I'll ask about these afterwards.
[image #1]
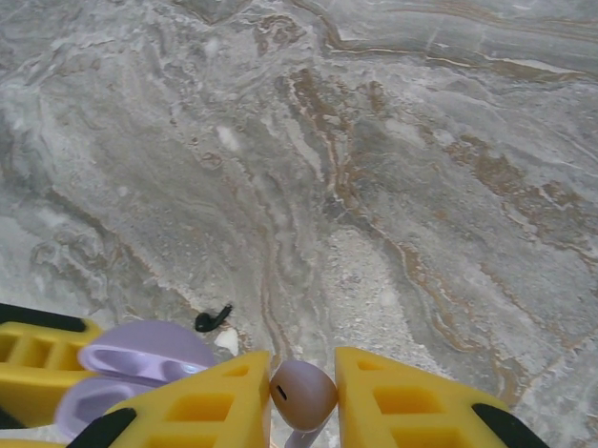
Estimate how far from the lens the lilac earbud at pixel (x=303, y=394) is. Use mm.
The lilac earbud at pixel (x=303, y=394) sits about 86 mm away.
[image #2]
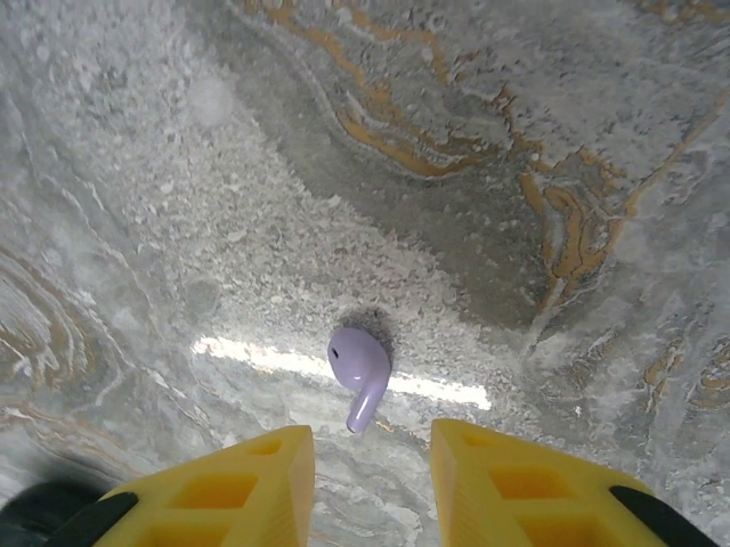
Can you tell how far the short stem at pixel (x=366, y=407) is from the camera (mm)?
Its depth is about 123 mm.
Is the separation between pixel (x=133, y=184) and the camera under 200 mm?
Yes
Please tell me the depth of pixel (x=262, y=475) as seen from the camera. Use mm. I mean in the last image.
Around 69 mm.
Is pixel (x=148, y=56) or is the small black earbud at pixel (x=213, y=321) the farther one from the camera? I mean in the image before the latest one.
Pixel (x=148, y=56), I'd say.
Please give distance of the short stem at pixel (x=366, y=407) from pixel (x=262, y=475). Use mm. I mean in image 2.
Best guess: 56 mm.
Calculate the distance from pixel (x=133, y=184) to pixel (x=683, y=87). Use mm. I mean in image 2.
About 134 mm apart.
